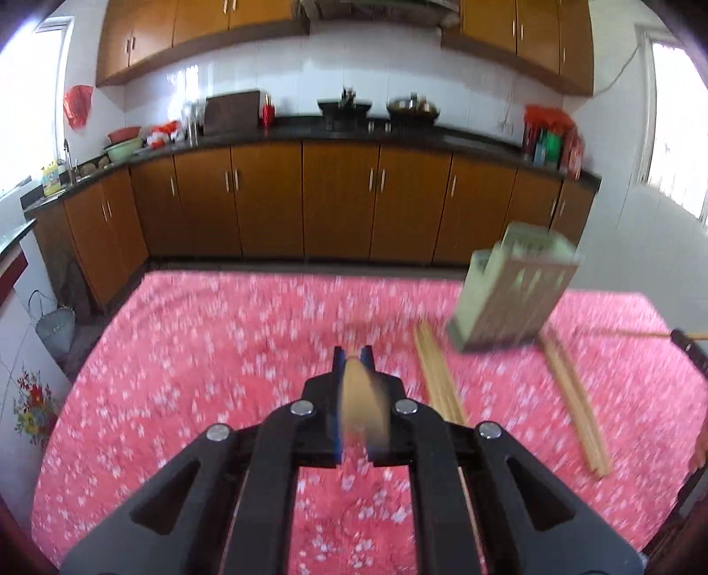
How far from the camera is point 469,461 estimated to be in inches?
2.48

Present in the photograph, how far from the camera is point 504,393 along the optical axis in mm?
252

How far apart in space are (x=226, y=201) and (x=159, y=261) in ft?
2.499

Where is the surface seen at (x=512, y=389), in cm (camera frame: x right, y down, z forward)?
(18.2, 11.5, 25.6)

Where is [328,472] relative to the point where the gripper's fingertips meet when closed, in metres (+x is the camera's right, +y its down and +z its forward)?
(-0.020, 0.117, 0.056)

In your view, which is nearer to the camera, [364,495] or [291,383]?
[364,495]

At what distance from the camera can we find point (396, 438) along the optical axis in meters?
0.071

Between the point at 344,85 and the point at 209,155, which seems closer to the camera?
the point at 209,155

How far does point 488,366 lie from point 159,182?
1.777 m

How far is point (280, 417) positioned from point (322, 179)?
136.7cm

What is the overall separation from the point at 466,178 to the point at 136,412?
5.083 ft

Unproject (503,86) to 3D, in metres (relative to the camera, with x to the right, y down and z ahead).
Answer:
(1.116, -1.497, 1.348)

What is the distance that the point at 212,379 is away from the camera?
0.811ft

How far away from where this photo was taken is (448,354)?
0.301 metres

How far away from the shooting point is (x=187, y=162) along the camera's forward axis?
1184 mm

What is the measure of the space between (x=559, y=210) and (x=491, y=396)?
1729mm

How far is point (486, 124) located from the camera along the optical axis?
154.8 centimetres

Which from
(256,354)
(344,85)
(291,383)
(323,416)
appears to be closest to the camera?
(323,416)

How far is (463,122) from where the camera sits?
155.9 cm

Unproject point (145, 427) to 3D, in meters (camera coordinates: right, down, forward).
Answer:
(-0.204, 0.137, 0.184)

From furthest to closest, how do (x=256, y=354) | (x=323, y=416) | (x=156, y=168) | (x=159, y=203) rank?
(x=159, y=203) > (x=156, y=168) > (x=256, y=354) > (x=323, y=416)

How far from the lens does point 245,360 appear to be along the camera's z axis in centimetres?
27.3

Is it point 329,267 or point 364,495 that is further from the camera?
point 329,267

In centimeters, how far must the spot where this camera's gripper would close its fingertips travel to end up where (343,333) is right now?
18.9

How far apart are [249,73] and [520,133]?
2038mm

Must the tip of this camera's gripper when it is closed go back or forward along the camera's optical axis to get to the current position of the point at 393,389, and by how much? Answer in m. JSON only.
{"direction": "back", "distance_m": 0.039}

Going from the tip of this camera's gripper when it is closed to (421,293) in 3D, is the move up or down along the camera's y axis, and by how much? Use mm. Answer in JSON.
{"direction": "up", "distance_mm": 28}
